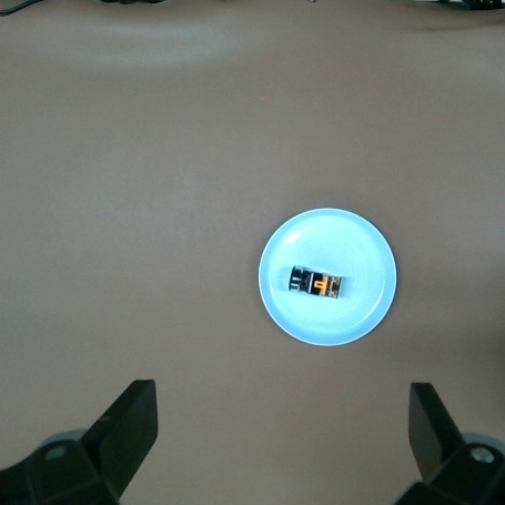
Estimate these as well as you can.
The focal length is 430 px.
**Question:** Along the approach direction, how far is the light blue plate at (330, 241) past the fingertips in millimetres?
**Answer:** Approximately 437 mm

**Question:** Report the light blue plate's offset above or below the gripper's aim line in the gripper frame. In millimetres, please.
**Answer:** Up 27 mm

**Question:** For alignment with the light blue plate, would you move the gripper left or right?
**Answer:** Right

